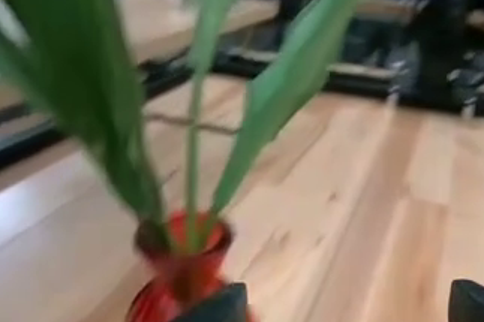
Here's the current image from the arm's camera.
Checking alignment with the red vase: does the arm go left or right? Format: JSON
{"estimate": "left"}
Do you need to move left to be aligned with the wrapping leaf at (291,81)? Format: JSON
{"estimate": true}
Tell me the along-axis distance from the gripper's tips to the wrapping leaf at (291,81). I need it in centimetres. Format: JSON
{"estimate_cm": 5.9}
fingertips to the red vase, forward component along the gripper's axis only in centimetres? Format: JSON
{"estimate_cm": 6.2}
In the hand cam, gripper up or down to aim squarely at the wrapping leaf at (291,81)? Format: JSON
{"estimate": "up"}
